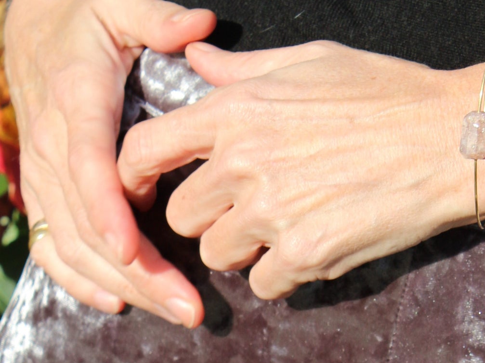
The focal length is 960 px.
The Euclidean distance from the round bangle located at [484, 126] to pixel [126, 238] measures 15 cm.
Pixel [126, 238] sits 37 cm from the camera.
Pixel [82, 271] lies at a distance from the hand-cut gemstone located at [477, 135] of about 19 cm.
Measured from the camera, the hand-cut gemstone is 33 cm away.
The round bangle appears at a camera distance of 32 cm.
